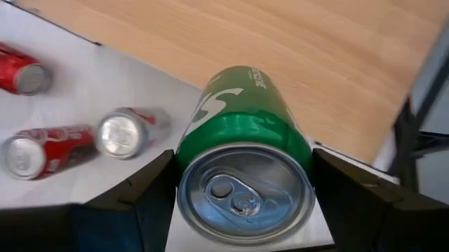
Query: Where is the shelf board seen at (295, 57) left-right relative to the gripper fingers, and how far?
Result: right: 6.1 centimeters
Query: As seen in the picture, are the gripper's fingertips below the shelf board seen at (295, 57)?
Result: yes
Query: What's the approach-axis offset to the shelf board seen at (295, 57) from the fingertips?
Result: 14.7 centimeters
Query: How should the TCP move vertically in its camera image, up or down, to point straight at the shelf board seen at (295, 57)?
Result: up
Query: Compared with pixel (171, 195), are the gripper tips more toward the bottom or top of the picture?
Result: top
